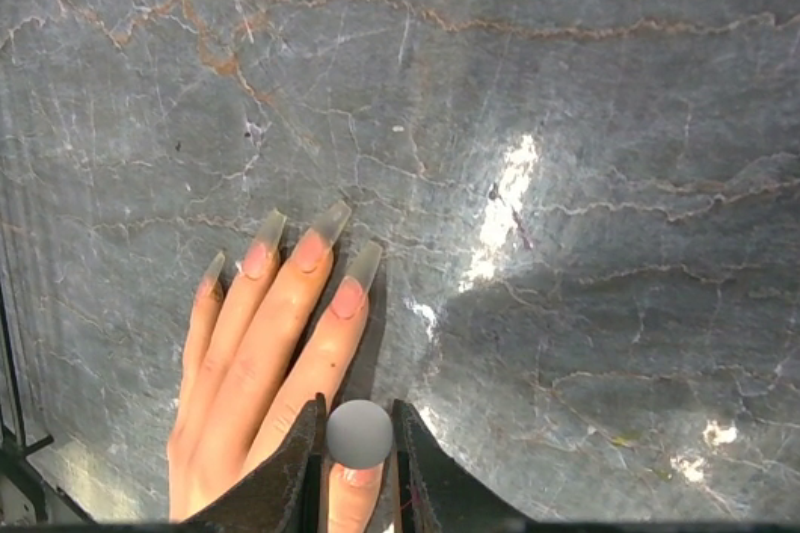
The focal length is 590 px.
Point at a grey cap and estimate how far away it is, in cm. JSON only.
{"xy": [360, 425], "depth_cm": 13.1}
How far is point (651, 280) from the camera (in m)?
0.127
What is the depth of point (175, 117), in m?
0.191
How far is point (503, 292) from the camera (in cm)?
14.8
